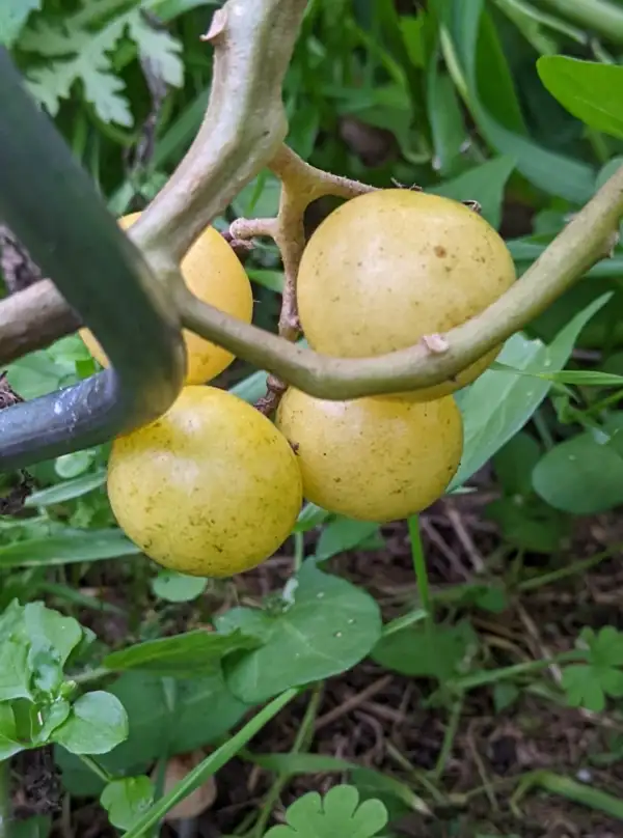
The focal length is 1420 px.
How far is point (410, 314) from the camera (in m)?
0.179
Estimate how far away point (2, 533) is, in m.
0.298
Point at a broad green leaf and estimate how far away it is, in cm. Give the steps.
Position in the image: (512, 392)
Edge pixels: (450, 490), (605, 295)
Apparent size = √((605 - 450)² + (490 - 295)²) = 249 px
Actual size ≈ 5.0 cm
Depth = focal length · actual size / apparent size = 1420 · 5.0 / 249 = 28.5 cm
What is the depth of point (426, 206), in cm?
18.6
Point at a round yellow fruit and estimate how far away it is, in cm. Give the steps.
Position in the image: (399, 276)
Edge pixels: (299, 297), (509, 255)
Apparent size = √((509 - 299)² + (297 - 255)²) = 214 px
Actual size ≈ 2.7 cm
Depth = focal length · actual size / apparent size = 1420 · 2.7 / 214 = 17.9 cm
